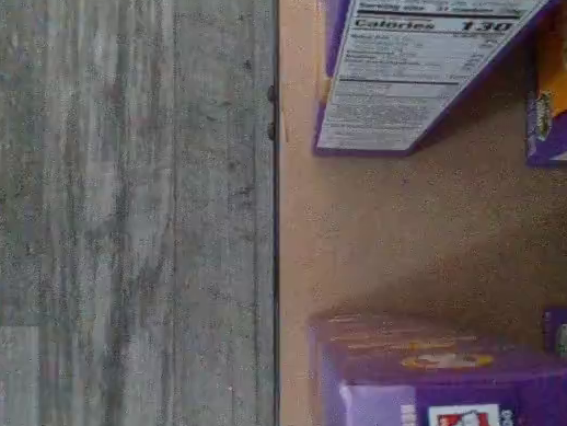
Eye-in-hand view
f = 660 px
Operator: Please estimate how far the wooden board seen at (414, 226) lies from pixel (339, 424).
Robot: Around 202 millimeters.
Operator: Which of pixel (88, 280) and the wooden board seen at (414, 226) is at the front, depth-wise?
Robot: the wooden board seen at (414, 226)
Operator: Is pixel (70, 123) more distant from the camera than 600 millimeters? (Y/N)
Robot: N.
